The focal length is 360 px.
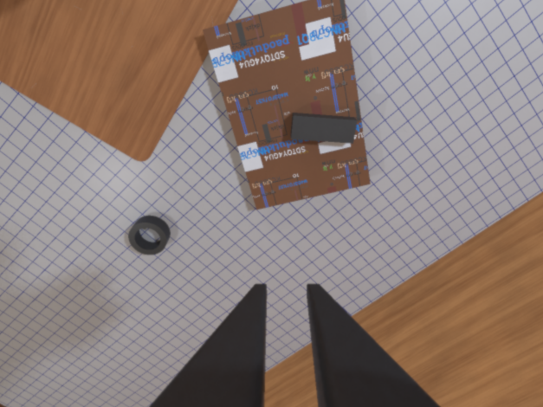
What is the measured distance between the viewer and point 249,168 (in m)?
0.40

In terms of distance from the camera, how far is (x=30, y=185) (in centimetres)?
43.2

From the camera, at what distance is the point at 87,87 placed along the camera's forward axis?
38.1cm

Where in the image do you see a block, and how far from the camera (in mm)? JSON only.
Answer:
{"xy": [323, 127], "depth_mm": 367}

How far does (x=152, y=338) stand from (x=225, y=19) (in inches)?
17.78

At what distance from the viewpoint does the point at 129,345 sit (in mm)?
547

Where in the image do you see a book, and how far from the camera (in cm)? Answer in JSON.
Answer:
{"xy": [283, 83], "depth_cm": 36.3}

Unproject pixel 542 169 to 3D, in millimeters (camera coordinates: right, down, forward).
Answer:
(325, -41, 425)

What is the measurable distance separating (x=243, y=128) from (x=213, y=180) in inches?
3.21

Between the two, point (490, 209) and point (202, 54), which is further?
point (490, 209)

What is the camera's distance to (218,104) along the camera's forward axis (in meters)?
0.39

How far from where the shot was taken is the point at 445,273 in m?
0.46

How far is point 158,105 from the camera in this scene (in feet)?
1.28

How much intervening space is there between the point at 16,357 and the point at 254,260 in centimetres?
41.7

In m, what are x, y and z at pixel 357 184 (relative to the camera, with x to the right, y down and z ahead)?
(0.099, -0.023, 0.411)

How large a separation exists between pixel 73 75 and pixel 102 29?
0.06 meters

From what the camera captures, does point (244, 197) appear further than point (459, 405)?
Yes

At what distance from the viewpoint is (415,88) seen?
0.39 meters

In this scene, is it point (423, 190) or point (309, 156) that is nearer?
point (309, 156)
